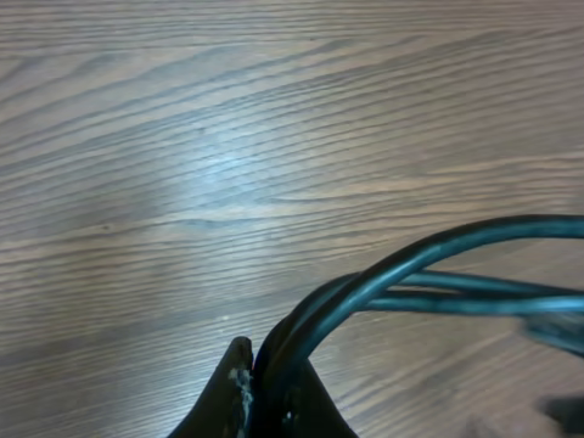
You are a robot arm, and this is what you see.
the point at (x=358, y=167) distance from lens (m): 0.33
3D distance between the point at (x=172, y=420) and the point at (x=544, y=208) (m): 0.39
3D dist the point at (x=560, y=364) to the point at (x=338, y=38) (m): 0.39
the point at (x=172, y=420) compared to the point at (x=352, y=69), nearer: point at (x=172, y=420)
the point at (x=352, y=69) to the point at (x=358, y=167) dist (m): 0.08
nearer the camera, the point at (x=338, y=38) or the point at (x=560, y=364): point at (x=338, y=38)
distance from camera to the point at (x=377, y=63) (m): 0.34
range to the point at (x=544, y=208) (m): 0.40
